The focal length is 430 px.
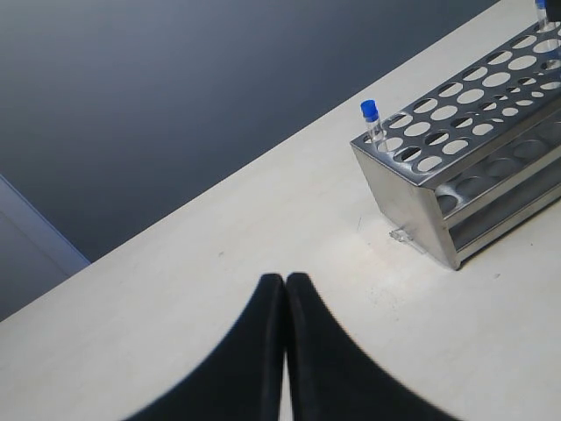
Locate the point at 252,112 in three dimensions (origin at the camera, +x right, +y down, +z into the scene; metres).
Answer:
(-0.062, -0.188, 1.032)

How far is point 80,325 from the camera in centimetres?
56.4

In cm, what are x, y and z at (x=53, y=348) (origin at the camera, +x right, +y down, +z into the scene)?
(-28.5, 19.9, 55.1)

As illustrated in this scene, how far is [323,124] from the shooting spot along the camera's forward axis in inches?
27.21

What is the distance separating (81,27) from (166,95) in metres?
0.209

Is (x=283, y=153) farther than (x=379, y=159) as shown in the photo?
Yes

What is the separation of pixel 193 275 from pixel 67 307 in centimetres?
22.6

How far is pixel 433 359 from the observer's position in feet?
0.969

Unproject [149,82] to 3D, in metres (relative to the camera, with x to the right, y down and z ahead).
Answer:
(-0.286, -0.239, 0.959)

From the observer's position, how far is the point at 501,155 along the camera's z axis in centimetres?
34.7

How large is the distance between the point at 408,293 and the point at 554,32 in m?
0.255

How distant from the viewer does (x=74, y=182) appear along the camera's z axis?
1017mm

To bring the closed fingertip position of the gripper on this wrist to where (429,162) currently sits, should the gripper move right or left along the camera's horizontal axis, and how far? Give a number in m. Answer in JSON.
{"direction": "right", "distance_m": 0.112}

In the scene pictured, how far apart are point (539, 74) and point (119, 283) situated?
21.51 inches

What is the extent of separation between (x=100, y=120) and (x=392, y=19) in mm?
709

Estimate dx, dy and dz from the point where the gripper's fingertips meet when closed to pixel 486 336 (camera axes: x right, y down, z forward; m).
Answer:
(0.136, 0.064, 0.169)

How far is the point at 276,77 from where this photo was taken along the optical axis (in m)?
1.011

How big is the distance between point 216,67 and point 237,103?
9.4cm

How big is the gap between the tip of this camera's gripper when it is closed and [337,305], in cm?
27.2

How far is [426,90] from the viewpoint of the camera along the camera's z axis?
604 millimetres

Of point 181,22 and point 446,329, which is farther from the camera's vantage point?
point 181,22

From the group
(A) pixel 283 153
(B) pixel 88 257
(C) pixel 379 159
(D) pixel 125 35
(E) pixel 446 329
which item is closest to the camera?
(E) pixel 446 329

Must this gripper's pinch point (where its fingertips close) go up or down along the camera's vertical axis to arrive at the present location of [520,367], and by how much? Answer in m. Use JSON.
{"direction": "down", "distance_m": 0.074}

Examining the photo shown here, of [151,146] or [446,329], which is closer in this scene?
[446,329]

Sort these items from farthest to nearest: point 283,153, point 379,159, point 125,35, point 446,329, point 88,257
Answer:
point 88,257, point 125,35, point 283,153, point 379,159, point 446,329

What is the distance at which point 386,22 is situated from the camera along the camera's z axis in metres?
1.014

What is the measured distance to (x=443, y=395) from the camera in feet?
0.892
